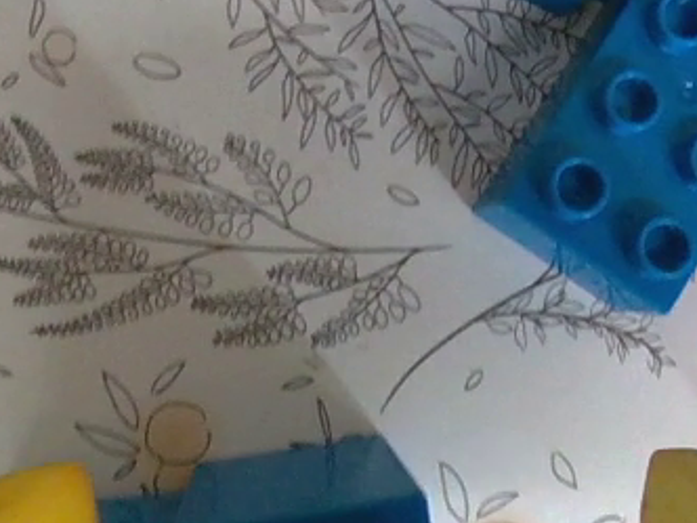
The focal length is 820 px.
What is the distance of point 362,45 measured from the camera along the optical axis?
0.14 meters

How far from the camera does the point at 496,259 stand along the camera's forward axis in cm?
14.3

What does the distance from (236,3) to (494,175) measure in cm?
5.4

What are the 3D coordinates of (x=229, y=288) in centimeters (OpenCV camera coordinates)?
(-2.0, 0.4, 13.8)

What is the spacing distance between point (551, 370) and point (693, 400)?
2.7 centimetres

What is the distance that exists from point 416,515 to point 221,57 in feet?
0.27

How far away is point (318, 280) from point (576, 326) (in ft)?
0.15

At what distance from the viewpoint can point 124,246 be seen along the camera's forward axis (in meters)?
0.14

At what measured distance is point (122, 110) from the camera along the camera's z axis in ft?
0.45

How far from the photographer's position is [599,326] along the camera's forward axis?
5.70 inches

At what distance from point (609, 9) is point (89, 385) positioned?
0.11 m

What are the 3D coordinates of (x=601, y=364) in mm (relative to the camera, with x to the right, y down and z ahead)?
(44, 18, 145)

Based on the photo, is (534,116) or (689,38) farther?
(534,116)

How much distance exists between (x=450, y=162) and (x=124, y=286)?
0.194 ft

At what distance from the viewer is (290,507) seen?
103mm

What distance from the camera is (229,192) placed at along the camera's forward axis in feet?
0.46

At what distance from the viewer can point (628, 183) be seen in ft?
0.41

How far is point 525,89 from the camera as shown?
0.473 feet

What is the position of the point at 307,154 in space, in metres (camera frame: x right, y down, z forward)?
(-0.007, -0.019, 0.140)
